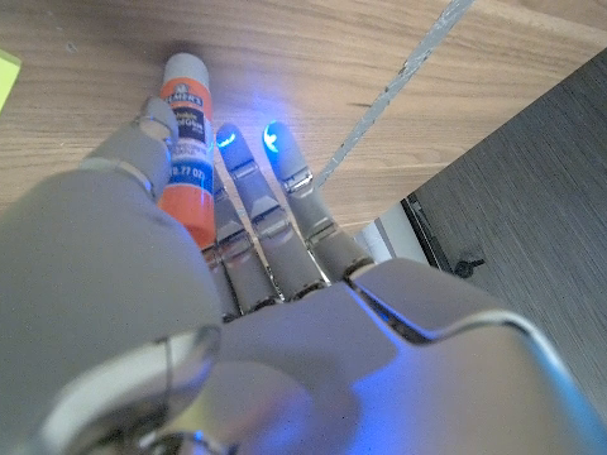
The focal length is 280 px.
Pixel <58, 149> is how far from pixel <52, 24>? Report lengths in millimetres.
Looks like 83 mm.
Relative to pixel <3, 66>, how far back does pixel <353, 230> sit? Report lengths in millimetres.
Pixel <353, 230> is 480 mm farther back.
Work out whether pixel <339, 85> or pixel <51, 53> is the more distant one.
Pixel <339, 85> is deeper.
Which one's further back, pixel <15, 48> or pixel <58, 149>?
It would be pixel <58, 149>.
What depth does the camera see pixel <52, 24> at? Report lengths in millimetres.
It's 116 mm away.
